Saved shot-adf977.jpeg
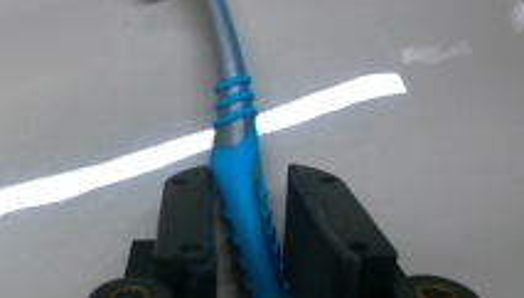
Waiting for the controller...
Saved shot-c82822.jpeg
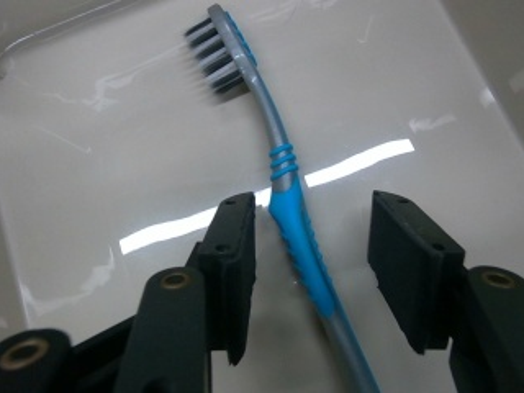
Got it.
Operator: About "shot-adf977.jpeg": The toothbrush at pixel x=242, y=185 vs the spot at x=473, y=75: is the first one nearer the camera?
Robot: yes
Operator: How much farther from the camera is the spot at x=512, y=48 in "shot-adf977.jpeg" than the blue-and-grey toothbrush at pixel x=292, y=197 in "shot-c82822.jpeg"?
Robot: 2.3 centimeters
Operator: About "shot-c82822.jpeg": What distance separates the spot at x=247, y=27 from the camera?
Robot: 13.1 centimeters
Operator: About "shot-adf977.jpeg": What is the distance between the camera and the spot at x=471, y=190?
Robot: 12.0 centimeters
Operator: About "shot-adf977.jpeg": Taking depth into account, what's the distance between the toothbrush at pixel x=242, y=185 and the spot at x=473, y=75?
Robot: 6.3 centimeters
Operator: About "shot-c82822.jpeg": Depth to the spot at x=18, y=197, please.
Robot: 13.0 centimeters
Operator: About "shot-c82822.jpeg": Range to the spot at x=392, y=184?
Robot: 11.4 centimeters
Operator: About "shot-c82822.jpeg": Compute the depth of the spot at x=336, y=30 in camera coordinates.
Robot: 12.6 centimeters
